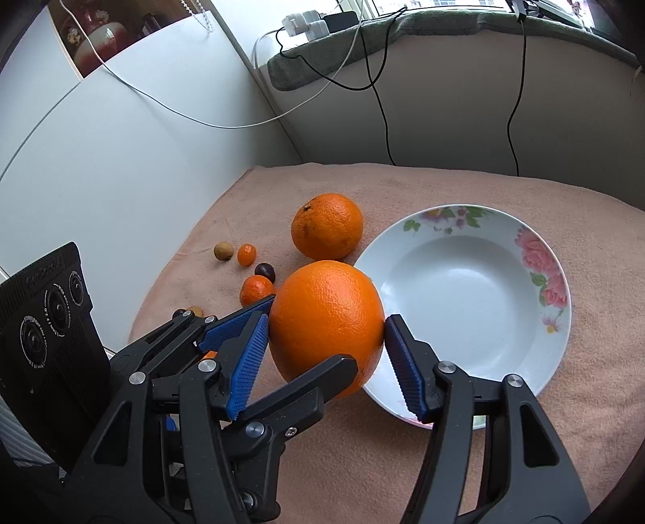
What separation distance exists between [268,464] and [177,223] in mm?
449

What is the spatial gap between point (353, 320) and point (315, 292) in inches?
0.85

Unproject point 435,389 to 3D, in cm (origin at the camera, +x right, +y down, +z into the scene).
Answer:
(3.7, 4.5, 6.7)

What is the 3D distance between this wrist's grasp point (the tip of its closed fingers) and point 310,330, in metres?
0.024

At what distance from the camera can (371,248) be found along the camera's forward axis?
21.1cm

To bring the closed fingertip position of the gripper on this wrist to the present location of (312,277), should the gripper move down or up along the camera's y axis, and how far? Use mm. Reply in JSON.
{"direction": "up", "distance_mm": 26}

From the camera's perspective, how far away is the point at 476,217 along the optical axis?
18.6 centimetres

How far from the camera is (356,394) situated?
0.547ft

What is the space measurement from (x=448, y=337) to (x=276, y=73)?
538 millimetres

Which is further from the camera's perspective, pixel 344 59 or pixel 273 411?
pixel 344 59

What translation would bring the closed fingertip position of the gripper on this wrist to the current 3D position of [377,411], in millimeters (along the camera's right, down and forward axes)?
(38, 78, 23)

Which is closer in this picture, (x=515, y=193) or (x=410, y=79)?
(x=515, y=193)

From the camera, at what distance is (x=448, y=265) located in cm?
19.7

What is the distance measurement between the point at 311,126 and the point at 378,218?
352 millimetres

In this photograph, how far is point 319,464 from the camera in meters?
0.140

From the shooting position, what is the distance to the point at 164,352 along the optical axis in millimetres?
114

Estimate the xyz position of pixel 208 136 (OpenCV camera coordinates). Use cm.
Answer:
(-22.6, -23.3, 41.0)

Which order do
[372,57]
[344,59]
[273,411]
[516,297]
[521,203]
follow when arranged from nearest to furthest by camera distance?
1. [273,411]
2. [516,297]
3. [521,203]
4. [372,57]
5. [344,59]

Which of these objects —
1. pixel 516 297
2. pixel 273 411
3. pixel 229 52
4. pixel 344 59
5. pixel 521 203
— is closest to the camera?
pixel 273 411

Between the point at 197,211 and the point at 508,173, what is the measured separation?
1.917 ft

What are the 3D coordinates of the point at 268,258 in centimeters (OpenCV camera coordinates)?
(-7.0, 0.4, 30.9)

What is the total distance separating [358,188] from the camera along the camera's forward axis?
314 millimetres

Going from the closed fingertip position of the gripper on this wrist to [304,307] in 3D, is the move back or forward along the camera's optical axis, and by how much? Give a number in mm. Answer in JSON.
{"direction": "back", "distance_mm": 18}

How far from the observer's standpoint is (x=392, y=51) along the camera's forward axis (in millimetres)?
277

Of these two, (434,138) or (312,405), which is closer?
(312,405)

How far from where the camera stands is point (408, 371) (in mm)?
80

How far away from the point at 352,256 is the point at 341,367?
6.64 inches
